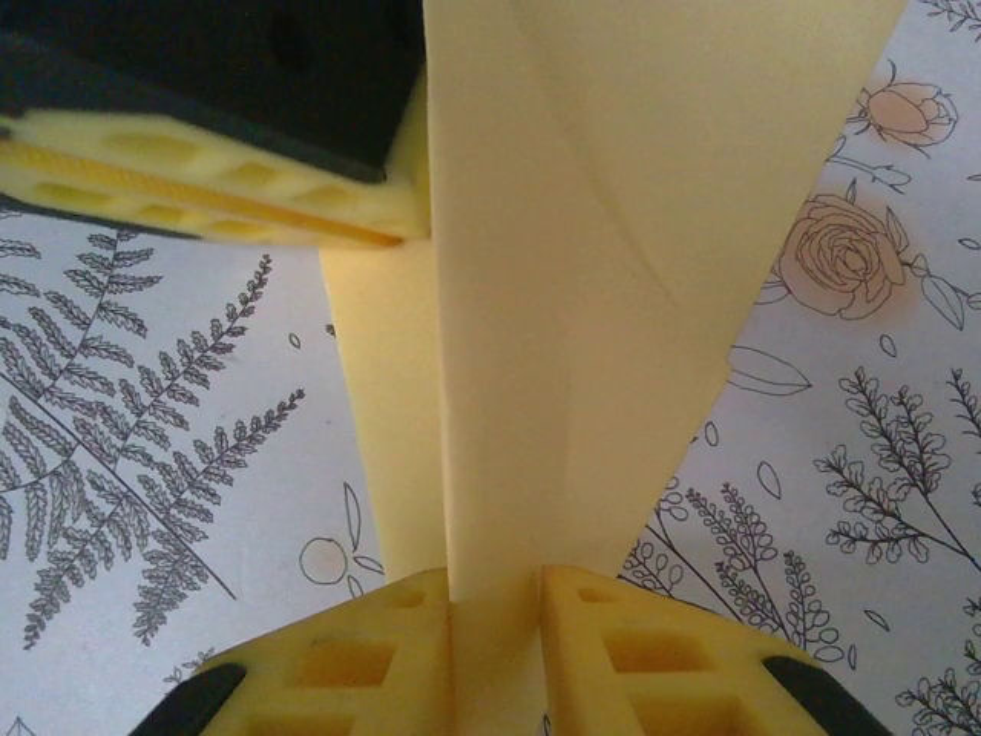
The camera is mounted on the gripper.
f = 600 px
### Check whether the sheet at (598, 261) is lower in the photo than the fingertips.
no

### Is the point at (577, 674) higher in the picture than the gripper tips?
no

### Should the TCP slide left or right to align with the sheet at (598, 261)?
right

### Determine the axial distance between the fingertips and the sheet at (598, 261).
about 3.4 cm

